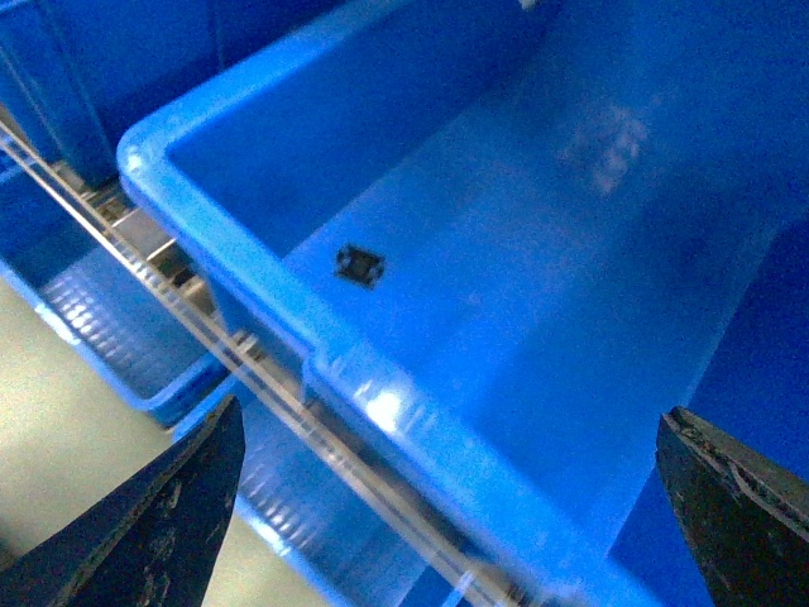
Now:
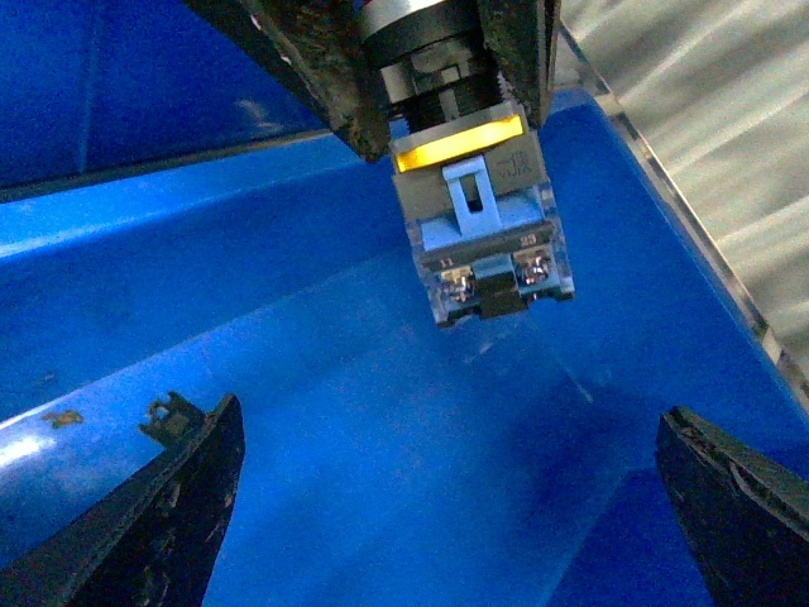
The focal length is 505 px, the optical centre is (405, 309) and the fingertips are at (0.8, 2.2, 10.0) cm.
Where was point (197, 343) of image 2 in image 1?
[353, 206]
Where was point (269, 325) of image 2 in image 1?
[405, 182]
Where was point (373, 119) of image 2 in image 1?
out of view
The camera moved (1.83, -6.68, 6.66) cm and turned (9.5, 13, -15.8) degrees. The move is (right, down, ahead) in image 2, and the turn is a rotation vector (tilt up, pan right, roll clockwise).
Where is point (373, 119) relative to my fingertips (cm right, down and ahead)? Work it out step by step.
In image 1: out of view, so can't triangulate
Estimated depth ~ 11.1 cm
Right of the camera = (x - centre x) * depth / focal length = (373 - 405) * 11.1 / 505 = -0.7 cm
Down from the camera = (y - centre y) * depth / focal length = (119 - 309) * 11.1 / 505 = -4.2 cm
Offset = (right, down, depth) - fingertips = (-0.7, -4.2, 11.1) - (0.8, 2.2, 10.0) = (-1.5, -6.4, 1.1) cm
Would the fingertips close on that exact spot? no
